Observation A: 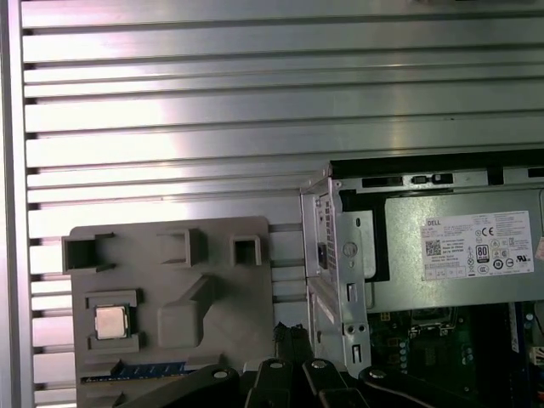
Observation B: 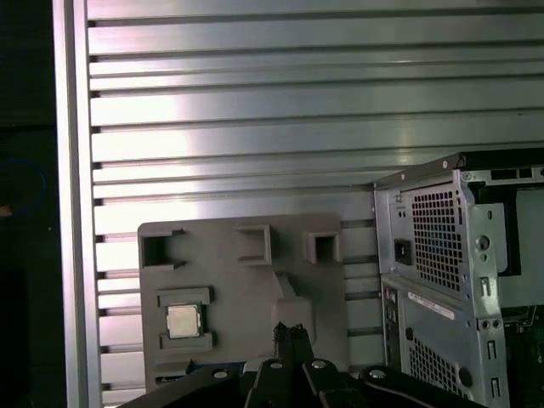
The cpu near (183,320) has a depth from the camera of 0.344 metres.
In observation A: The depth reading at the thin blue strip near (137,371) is 0.350 metres.
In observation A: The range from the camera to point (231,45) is 0.389 metres.
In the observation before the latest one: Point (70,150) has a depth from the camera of 0.378 metres.
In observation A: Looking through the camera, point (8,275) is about 0.370 metres away.
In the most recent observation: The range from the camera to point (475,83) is 0.388 metres.
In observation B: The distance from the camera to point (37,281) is 1.193 metres.
